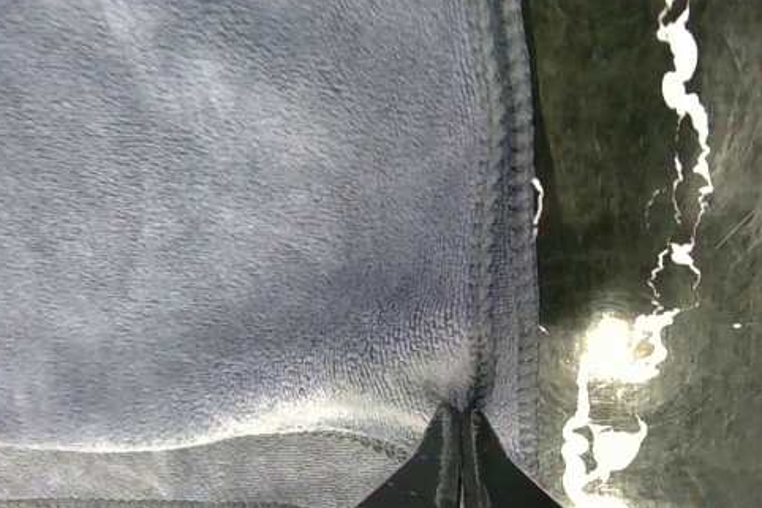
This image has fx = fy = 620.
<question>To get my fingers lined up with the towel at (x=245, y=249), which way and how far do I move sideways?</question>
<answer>5.3 cm to the left</answer>
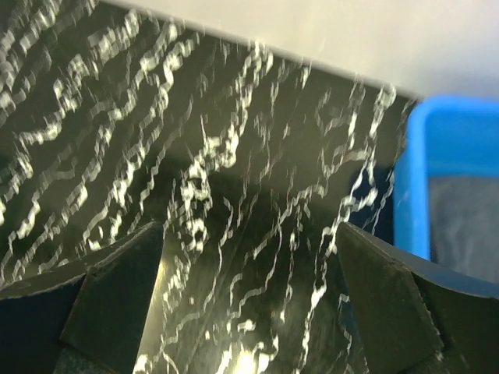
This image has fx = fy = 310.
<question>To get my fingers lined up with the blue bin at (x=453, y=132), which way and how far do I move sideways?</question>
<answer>25.1 cm to the right</answer>
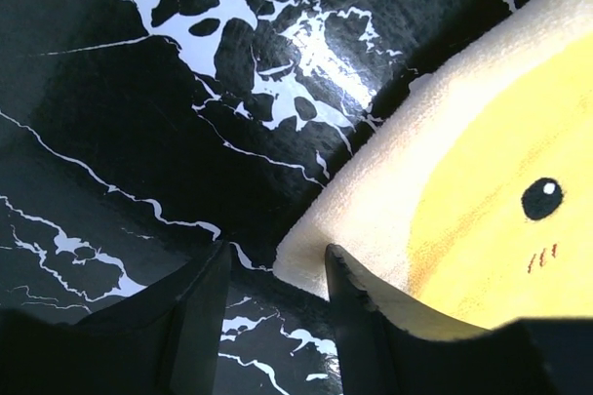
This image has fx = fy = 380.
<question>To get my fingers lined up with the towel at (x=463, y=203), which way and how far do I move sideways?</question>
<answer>7.6 cm to the right</answer>
